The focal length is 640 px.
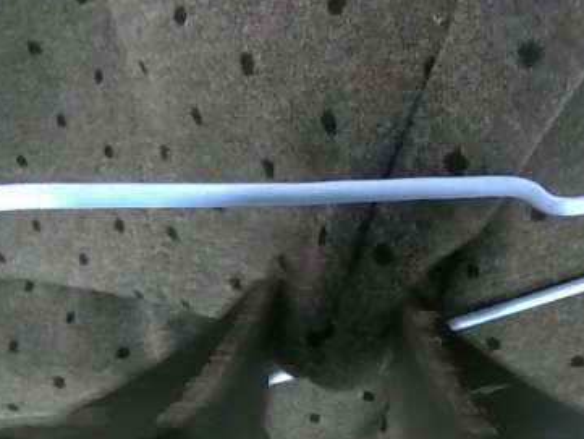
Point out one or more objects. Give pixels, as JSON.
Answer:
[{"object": "skirt", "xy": [342, 313]}]

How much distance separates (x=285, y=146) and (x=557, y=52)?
6.2cm

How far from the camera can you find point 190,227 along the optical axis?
0.17 meters

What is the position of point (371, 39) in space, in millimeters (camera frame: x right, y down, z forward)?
(18, -39, 141)

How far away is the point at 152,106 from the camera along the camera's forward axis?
175 mm

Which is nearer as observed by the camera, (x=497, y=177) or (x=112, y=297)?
(x=497, y=177)

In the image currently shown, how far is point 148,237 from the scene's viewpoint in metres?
0.19

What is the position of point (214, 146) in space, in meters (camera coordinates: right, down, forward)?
(-0.019, -0.018, 0.164)

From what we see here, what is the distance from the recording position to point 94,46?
194mm

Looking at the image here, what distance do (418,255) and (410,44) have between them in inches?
1.78

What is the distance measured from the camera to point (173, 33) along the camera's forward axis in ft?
0.54

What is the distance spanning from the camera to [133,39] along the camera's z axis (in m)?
0.17

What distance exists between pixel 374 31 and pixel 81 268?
12.4 cm

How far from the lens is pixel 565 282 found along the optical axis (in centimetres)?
16.0

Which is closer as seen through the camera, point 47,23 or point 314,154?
point 314,154

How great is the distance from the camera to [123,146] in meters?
0.20

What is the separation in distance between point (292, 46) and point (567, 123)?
0.219ft

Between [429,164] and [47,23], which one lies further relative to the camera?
[47,23]
